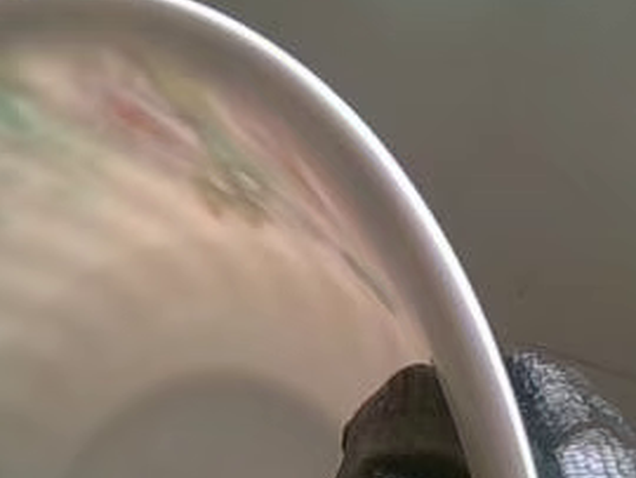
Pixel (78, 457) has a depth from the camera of 0.153 meters.
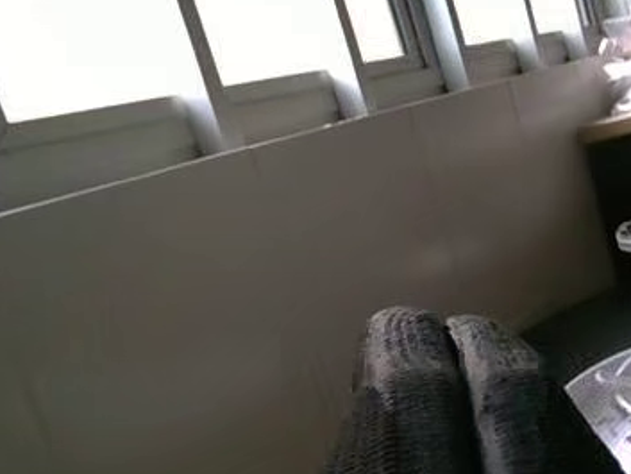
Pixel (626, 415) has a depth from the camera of 0.393 meters.
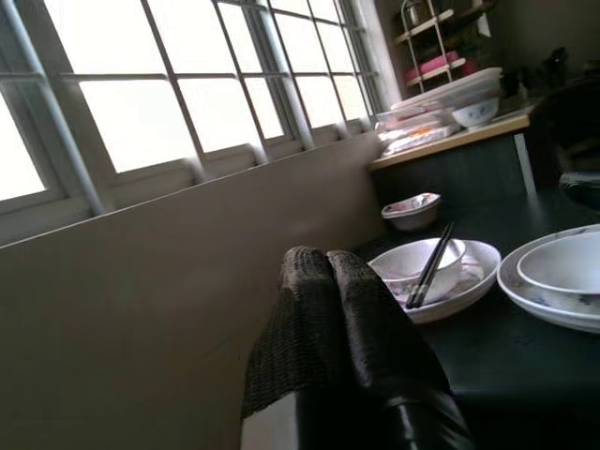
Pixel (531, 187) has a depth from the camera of 0.846 meters.
